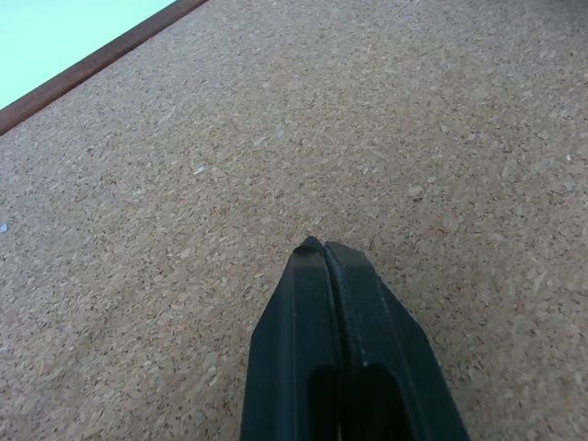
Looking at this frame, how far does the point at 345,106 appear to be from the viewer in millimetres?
144

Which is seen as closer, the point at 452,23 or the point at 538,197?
the point at 538,197

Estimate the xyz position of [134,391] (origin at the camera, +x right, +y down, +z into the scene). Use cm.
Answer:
(-4.1, 4.5, 9.4)

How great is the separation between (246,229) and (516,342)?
80mm

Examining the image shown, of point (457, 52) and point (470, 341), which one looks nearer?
point (470, 341)

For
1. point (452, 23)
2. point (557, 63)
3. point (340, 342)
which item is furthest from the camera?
point (452, 23)

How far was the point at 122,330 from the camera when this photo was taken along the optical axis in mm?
104

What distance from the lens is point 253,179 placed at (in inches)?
5.09

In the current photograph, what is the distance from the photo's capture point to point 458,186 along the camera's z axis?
11.4cm

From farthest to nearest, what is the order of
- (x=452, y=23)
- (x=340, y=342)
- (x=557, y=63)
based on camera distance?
(x=452, y=23)
(x=557, y=63)
(x=340, y=342)

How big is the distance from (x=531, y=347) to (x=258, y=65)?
0.153 meters

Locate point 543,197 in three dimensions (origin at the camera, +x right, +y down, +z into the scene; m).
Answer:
(0.074, -0.007, 0.107)

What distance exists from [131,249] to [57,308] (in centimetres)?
2.8

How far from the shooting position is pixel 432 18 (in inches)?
6.69

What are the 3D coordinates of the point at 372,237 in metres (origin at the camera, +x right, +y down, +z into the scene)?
(0.023, 0.005, 0.108)

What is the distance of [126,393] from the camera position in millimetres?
94

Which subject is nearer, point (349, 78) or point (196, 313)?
point (196, 313)

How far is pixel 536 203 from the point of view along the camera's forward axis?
106 millimetres

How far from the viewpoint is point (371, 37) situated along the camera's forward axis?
0.170 metres

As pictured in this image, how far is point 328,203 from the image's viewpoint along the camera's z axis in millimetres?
118

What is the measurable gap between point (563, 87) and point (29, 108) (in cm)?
23.8

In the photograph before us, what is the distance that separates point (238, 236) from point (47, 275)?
6.6 centimetres

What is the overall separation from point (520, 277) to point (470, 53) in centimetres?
10.2
